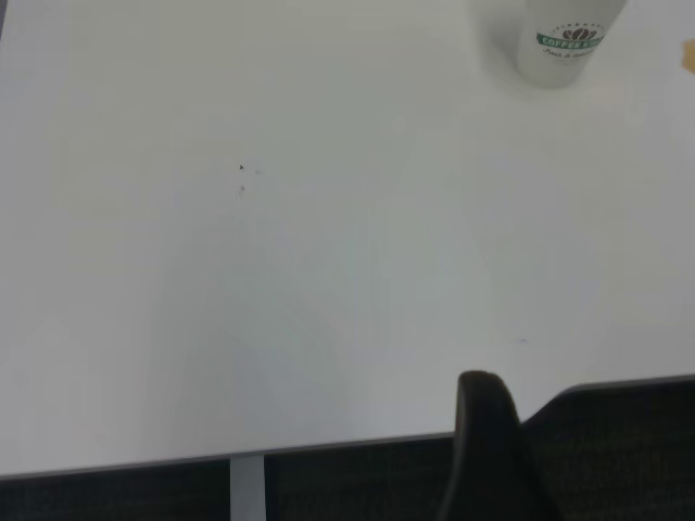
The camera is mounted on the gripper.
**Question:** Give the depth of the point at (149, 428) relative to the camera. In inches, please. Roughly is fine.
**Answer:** 18

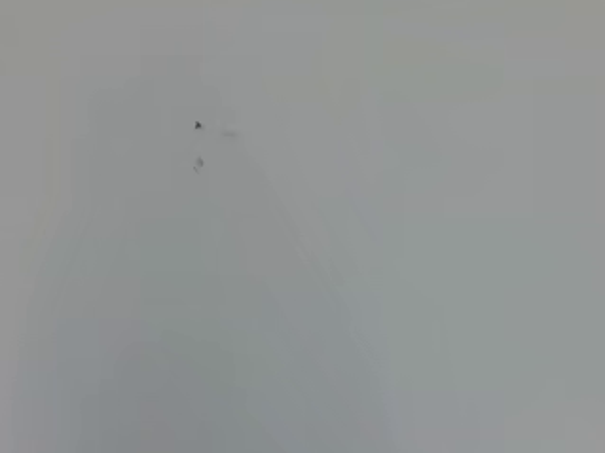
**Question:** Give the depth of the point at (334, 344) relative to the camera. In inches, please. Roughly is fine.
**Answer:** 20

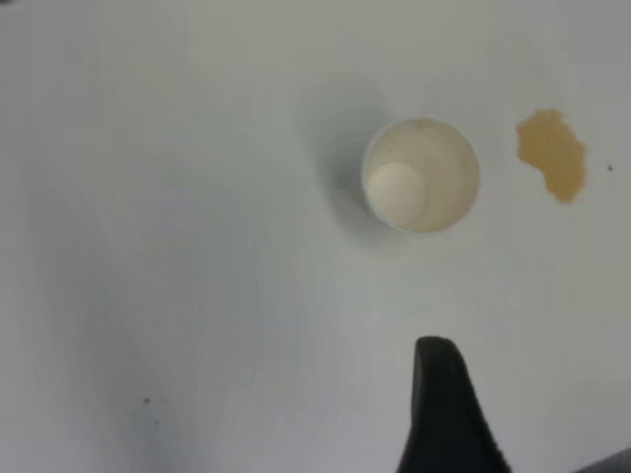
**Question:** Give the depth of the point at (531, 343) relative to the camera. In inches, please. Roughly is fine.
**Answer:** 22

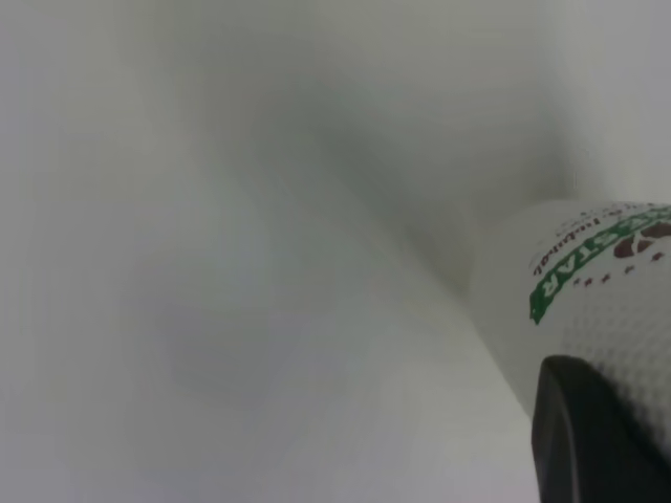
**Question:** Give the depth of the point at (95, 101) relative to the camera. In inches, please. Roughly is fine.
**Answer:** 10

